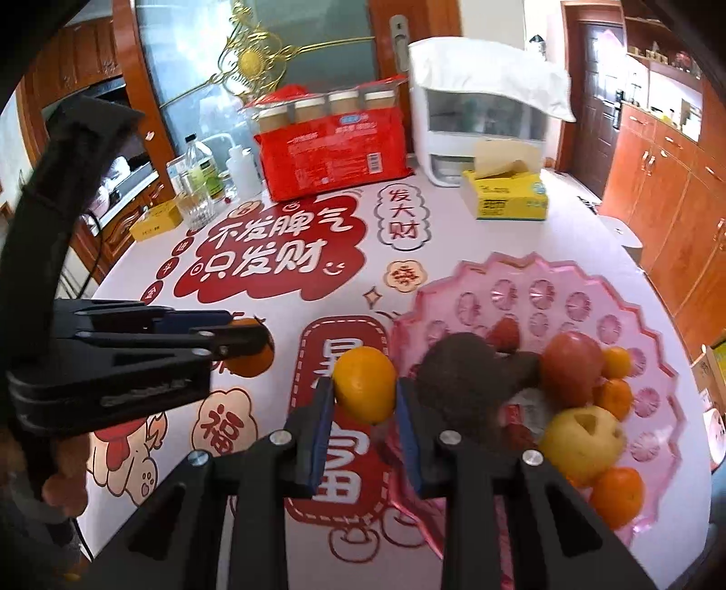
how far is it the pink fruit tray seen at (x=566, y=282) to the dark avocado seen at (x=462, y=374)
Reply in plain English. Answer: About 17.1 cm apart.
The red apple seen at (x=571, y=368) and the white dispenser seen at (x=480, y=118): how much farther off is the second one? Reply in plain English. Answer: 19.8 cm behind.
Compute the depth of the dark avocado seen at (x=462, y=374) in camera coordinates. Reply in plain English. Answer: 15.5 cm, roughly.
Which one is deeper in the image, the yellow tissue box seen at (x=506, y=199) or the yellow apple seen at (x=582, y=435)? Reply in plain English. Answer: The yellow tissue box.
